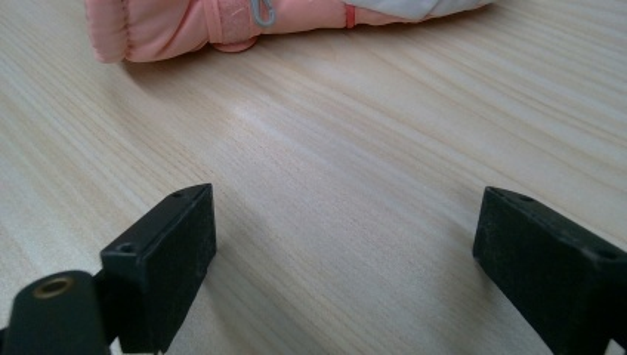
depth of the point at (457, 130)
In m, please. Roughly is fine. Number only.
0.13
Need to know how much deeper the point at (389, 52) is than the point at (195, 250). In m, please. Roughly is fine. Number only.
0.07
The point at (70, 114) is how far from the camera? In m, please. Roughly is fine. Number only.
0.13
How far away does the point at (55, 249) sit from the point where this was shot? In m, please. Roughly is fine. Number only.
0.10
